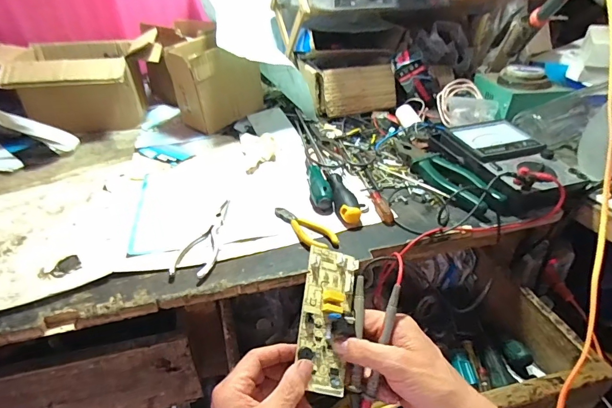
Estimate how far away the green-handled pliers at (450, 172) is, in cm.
57.2
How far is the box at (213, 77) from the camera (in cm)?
72.1
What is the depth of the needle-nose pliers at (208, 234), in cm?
48.9
